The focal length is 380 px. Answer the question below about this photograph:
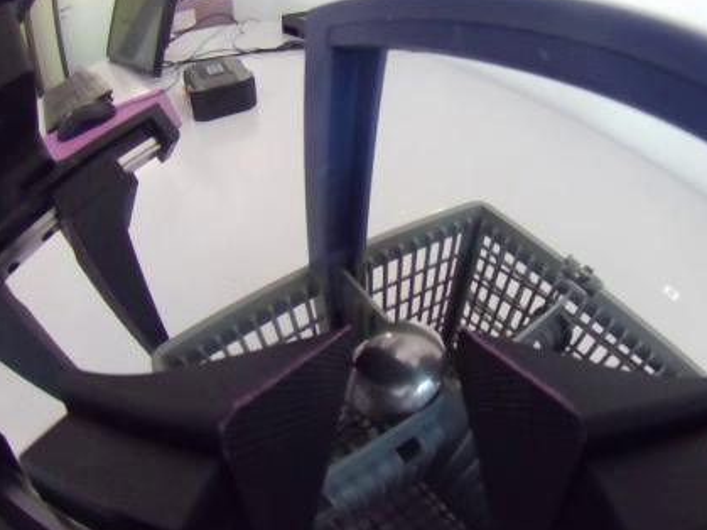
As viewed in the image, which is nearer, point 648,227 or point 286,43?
point 648,227

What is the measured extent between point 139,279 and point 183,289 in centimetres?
17.7

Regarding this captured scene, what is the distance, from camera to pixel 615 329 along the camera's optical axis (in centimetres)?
12.5

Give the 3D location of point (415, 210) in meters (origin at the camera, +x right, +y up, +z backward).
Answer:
(0.058, 0.051, -0.353)

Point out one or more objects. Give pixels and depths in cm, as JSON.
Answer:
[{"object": "spoon", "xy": [397, 380], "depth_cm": 13.3}, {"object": "dark blue arched handle", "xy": [341, 154], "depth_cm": 10.8}]

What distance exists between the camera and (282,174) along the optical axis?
0.403 m

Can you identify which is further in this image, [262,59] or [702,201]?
[262,59]

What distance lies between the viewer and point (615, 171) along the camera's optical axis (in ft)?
1.348

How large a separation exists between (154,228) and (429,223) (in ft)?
0.965

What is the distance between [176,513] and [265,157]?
1.394 feet

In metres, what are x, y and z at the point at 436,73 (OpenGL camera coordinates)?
(0.150, 0.367, -0.658)

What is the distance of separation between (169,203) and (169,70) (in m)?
0.592

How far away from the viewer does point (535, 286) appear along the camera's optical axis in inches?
6.02

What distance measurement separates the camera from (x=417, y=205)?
35.8 cm

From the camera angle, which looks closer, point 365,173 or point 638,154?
point 365,173

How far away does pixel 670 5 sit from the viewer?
29.7cm

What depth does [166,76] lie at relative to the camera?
712 millimetres

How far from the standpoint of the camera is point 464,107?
53.5 centimetres
